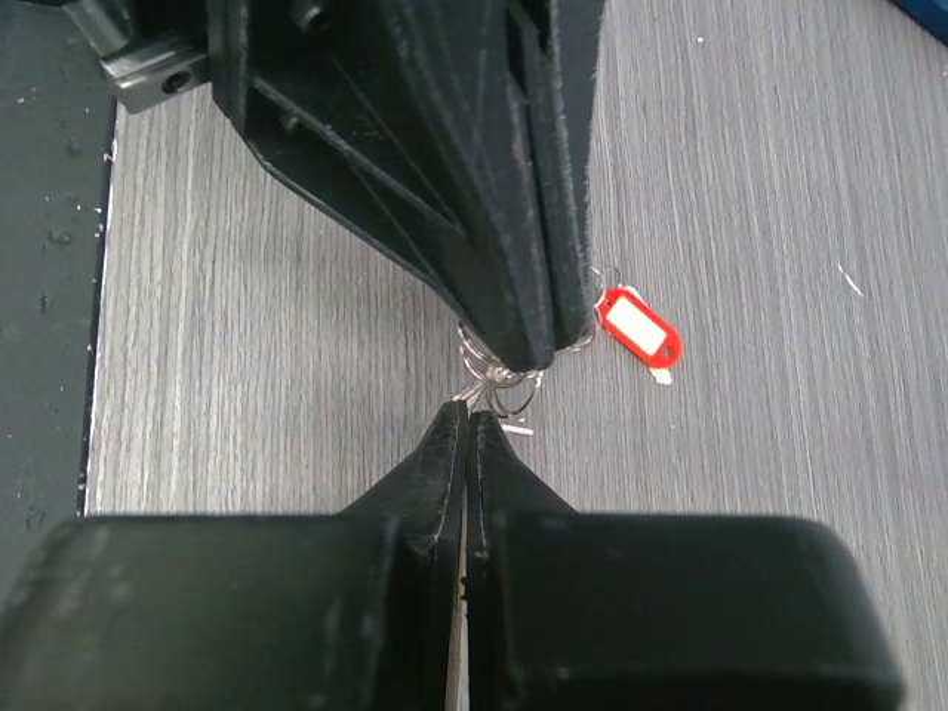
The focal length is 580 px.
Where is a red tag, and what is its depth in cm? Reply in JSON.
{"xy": [633, 325], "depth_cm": 28.0}
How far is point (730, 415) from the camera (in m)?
0.290
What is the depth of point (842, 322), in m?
0.319
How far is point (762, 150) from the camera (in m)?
0.322
